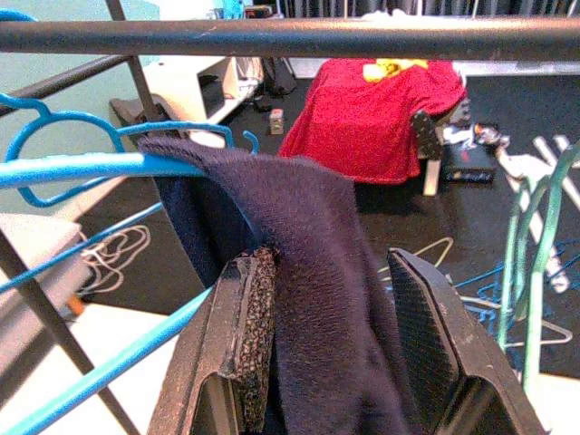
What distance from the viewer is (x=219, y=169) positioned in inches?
3.75

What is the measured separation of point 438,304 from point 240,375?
4.6cm

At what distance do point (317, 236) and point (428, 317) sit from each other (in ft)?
0.128

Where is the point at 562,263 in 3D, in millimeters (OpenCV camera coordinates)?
(870, 160, 1168)

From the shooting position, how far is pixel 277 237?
0.332 feet

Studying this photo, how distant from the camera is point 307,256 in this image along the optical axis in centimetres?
10.5

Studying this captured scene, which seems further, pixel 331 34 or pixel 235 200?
pixel 331 34

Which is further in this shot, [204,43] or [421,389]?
[204,43]

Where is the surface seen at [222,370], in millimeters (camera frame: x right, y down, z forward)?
(-12, 28, 66)

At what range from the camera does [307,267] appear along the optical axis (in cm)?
10.4

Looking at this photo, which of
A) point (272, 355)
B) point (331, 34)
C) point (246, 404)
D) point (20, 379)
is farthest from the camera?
point (20, 379)

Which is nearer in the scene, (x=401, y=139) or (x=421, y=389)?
(x=421, y=389)

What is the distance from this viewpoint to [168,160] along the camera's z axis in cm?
9.8

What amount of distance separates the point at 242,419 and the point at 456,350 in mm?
44

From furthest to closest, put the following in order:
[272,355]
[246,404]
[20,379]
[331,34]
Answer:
[20,379], [331,34], [272,355], [246,404]

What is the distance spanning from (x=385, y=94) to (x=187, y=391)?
1.345 m

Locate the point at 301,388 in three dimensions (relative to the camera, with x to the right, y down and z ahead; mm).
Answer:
(3, 50, 104)

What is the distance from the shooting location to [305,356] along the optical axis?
103mm

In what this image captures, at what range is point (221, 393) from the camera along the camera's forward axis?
2.60 inches

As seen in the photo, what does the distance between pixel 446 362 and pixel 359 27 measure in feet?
0.516

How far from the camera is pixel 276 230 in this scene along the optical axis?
0.101m

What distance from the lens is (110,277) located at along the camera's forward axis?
4.210 feet
